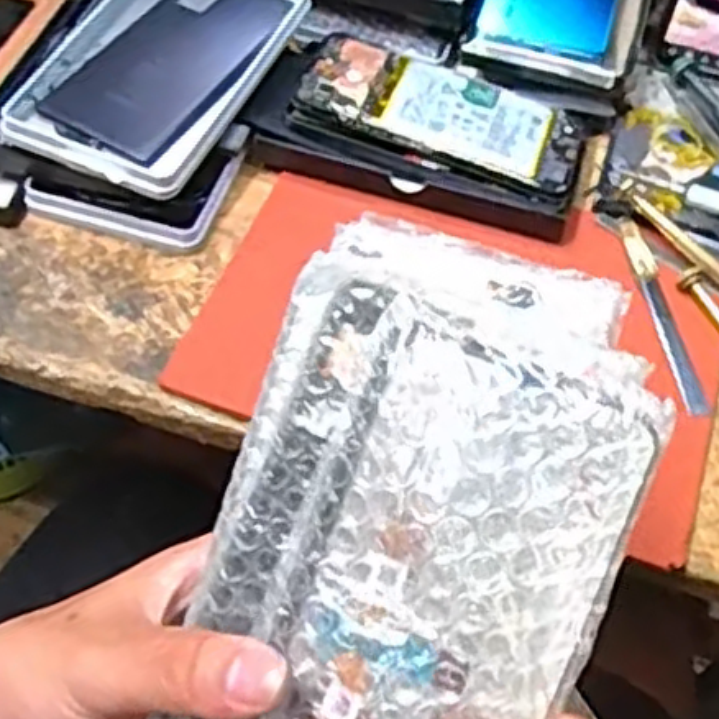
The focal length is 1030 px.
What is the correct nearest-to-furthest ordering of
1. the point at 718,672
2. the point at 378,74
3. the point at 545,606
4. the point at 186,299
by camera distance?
the point at 545,606 < the point at 186,299 < the point at 378,74 < the point at 718,672

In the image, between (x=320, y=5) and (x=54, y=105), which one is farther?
(x=320, y=5)

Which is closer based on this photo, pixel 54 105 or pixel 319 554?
pixel 319 554

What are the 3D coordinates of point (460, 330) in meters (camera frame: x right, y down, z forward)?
(0.027, -0.008, 0.280)

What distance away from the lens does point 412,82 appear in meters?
0.602

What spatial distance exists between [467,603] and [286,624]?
55mm

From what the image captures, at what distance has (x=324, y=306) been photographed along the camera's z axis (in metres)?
0.299

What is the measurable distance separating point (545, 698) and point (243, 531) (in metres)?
0.097

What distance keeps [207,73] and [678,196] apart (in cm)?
27.2

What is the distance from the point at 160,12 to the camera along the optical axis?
0.600 meters

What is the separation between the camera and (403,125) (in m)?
0.581

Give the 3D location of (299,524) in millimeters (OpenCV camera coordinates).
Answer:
(-17, 47, 295)

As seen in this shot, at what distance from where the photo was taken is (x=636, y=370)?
27.5 cm

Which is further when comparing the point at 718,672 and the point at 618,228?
the point at 718,672

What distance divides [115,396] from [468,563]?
0.890 feet

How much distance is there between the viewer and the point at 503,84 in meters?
0.619

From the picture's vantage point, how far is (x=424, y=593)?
0.275m

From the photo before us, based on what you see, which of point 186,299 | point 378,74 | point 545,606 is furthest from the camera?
point 378,74

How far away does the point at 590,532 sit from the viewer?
0.265 meters

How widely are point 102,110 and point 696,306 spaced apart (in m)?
0.328

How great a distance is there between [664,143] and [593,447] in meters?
0.409

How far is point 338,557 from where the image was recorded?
0.285 metres

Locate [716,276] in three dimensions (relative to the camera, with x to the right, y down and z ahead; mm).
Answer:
(188, -44, 556)
